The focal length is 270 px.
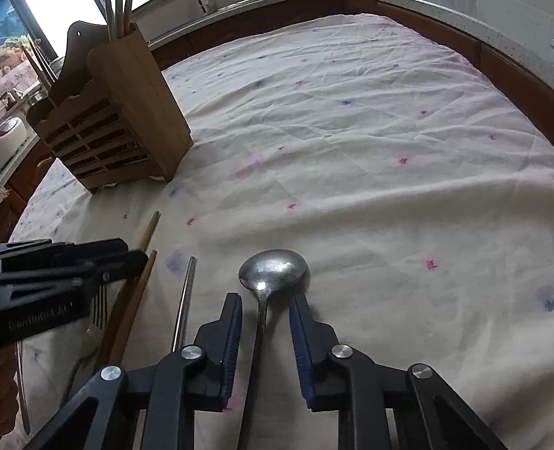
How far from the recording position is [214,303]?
140 mm

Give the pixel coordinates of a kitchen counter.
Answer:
(476,6)

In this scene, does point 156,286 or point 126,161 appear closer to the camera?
point 156,286

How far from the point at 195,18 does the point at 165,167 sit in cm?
171.1

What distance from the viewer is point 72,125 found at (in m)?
0.182

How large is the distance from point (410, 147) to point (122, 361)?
0.238 m

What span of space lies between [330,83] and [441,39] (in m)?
0.320

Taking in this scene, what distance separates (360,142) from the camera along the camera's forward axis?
185 mm

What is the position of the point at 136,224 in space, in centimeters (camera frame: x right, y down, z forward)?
(-11.7, -0.1, 20.4)

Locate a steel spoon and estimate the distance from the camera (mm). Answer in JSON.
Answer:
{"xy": [273, 271], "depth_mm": 136}

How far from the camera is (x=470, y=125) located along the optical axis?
16.4cm

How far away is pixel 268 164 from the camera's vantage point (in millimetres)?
198

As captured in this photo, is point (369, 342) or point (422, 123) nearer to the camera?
point (369, 342)

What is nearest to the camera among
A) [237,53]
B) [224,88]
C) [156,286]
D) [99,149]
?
[156,286]

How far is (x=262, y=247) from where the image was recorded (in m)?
0.154

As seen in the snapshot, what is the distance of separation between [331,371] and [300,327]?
2.3cm

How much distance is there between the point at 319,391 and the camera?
0.068m

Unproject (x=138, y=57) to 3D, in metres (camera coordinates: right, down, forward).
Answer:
(-0.113, -0.142, 0.171)

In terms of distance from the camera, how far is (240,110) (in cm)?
27.0
